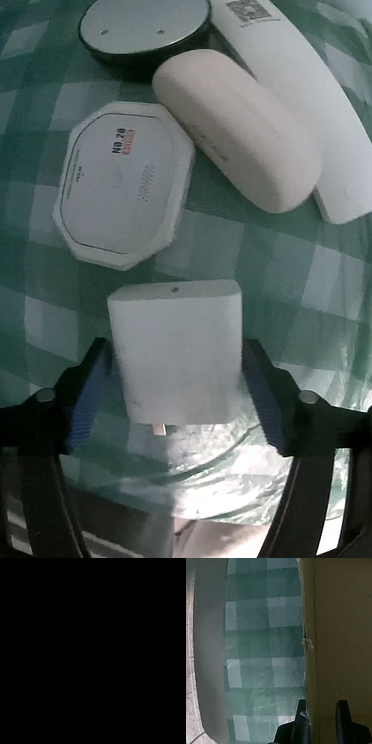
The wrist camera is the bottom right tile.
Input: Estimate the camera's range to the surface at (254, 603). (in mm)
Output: Depth: 218 mm.
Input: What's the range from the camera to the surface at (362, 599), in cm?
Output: 19.8 cm, roughly.
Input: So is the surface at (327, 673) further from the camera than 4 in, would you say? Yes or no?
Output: Yes.
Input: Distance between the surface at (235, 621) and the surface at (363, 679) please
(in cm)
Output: About 14.3 cm, straight-line.
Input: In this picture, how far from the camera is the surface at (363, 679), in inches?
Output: The surface at (363, 679) sits about 8.0 in away.
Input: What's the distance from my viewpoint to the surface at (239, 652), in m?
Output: About 0.225 m from the camera.
